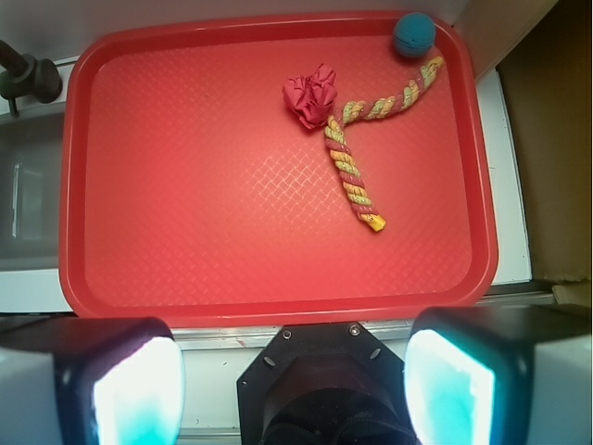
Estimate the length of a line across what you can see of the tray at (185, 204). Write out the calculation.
Real span ≈ 40.5 cm
Edges: (62, 180), (485, 160)
Span in the image = √((485 − 62)² + (180 − 160)²) = 423 px
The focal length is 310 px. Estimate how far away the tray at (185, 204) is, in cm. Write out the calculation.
Depth = focal length × real span ÷ span in the image = 310 × 40.5 ÷ 423 = 29.7 cm
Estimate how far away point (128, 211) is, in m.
0.294
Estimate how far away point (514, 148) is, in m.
0.291
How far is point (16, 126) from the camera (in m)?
0.329
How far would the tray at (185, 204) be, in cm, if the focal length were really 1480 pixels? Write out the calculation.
Depth = focal length × real span ÷ span in the image = 1480 × 40.5 ÷ 423 = 141.7 cm
